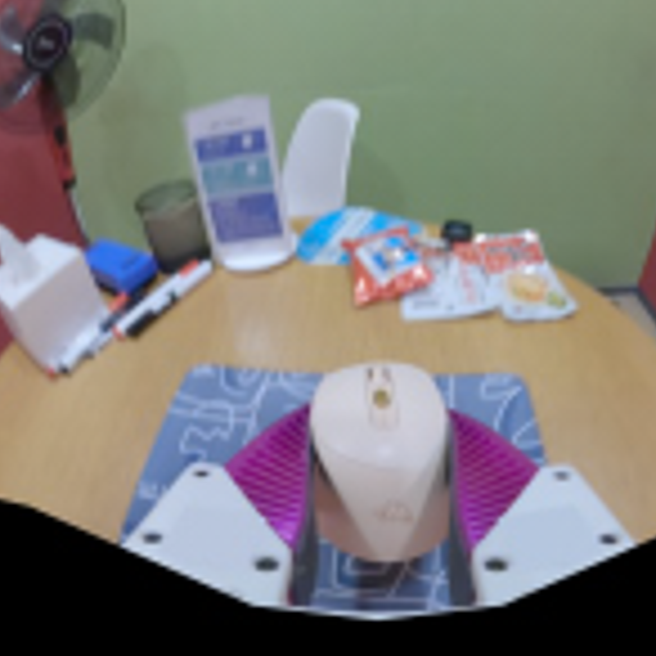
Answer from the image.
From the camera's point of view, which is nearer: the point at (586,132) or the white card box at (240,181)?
white card box at (240,181)
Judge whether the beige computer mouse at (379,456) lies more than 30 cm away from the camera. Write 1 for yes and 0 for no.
0
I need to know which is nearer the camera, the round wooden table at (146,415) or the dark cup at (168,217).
round wooden table
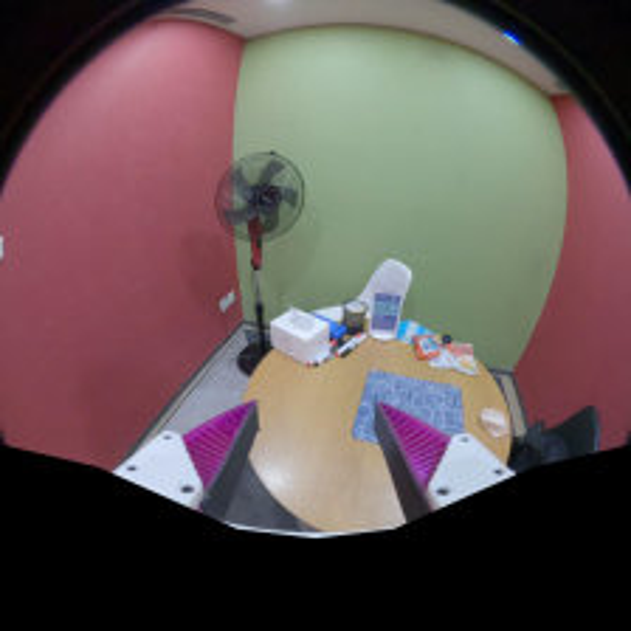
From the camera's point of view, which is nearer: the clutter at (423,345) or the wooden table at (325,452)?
wooden table
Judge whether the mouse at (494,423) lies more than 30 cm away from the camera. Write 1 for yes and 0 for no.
1
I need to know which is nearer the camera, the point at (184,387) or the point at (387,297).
point at (387,297)
